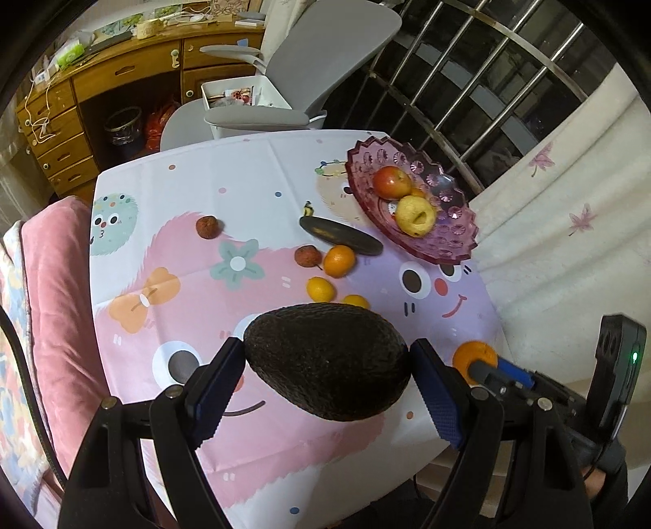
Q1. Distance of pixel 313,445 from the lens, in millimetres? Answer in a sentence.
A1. Relative to the camera, pixel 313,445 sits at a depth of 262 millimetres.

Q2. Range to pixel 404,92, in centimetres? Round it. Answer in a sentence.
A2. The camera is separated from pixel 404,92 by 59 centimetres.

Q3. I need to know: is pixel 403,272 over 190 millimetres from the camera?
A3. Yes

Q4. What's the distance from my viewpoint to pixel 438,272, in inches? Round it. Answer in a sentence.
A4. Looking through the camera, pixel 438,272 is about 17 inches away.

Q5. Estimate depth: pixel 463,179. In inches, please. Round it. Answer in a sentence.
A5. Pixel 463,179 is at a depth of 21 inches.

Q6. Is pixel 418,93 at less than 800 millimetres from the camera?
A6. Yes

